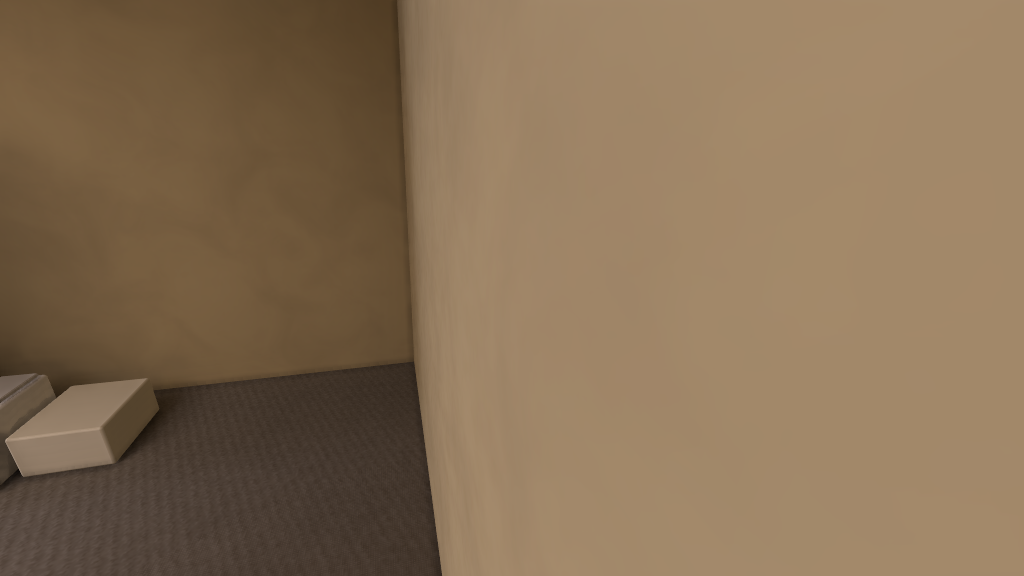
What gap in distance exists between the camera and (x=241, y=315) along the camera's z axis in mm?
2460

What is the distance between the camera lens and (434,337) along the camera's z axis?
3.980ft

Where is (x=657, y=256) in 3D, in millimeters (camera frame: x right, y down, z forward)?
(63, -14, 171)

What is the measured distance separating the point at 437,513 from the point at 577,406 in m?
1.558

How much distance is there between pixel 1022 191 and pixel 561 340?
22.0cm

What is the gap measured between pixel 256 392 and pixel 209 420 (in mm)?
289

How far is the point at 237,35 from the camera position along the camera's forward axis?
1.992 m

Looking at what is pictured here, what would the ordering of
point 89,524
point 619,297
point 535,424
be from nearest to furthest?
point 619,297, point 535,424, point 89,524

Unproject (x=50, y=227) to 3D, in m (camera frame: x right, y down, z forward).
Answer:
(-2.379, -0.312, 2.044)

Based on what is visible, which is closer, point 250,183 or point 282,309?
point 250,183

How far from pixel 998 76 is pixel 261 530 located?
86.49 inches

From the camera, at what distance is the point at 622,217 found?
0.195 meters

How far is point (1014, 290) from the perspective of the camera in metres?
0.073

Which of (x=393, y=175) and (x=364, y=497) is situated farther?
(x=393, y=175)

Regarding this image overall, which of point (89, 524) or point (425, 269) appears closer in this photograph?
point (425, 269)

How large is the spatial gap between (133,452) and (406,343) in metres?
1.492

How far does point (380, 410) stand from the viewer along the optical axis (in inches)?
93.92

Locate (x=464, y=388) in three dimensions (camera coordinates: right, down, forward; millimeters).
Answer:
(-85, 179, 707)

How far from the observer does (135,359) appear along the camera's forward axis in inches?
93.51

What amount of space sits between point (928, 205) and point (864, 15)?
0.156 feet

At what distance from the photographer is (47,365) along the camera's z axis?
7.400 feet

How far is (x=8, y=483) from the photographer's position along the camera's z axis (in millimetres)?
1797

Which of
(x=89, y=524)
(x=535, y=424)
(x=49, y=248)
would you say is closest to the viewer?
(x=535, y=424)
